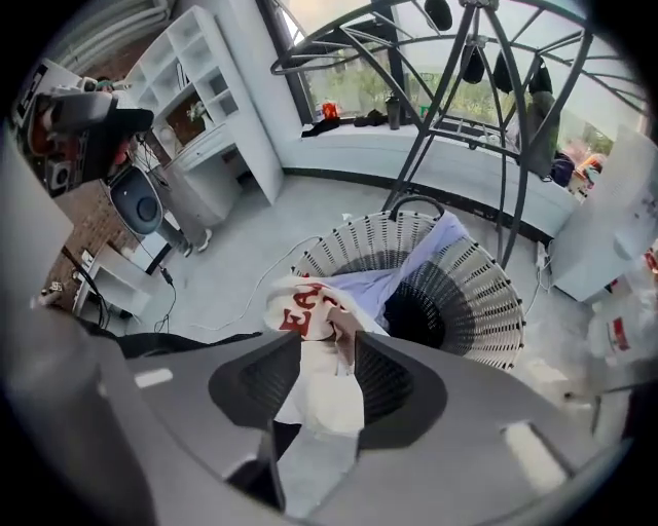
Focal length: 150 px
### Depth difference? the cloth at (309, 303) vs. pixel (342, 351). (in cm) Just the number.
4.8

### For pixel (279, 208) and pixel (343, 237), whose distance to the camera is larger?
pixel (279, 208)

### Which one is farther, camera-wise: pixel (411, 289) or pixel (324, 205)?
pixel (324, 205)

### Check whether the distance from the camera to pixel (438, 167) exceeds 130 cm. (Y/N)
N

### What's the range from the camera to pixel (209, 151) in cm? Just the number.
83.9

### What distance separates pixel (411, 289) from pixel (209, 151) in cm? Just the number.
149.9

